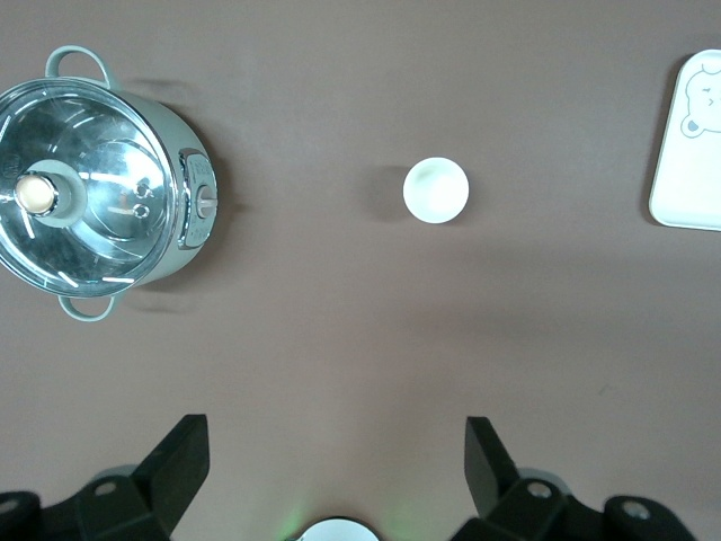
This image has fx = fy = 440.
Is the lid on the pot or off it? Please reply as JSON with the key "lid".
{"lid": "on"}
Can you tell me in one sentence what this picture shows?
Seen from above, a pale pot with a clear lid, a small round white object and a flat white item with a bear drawing sit on a greyish-brown surface, with dark gripper fingers at the bottom edge.
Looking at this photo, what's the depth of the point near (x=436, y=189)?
0.529 m
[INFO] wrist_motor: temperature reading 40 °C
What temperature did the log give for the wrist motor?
The log gave a wrist motor temperature of 40 °C.
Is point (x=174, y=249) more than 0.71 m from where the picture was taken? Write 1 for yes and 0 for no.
0
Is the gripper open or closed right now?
The gripper is open.
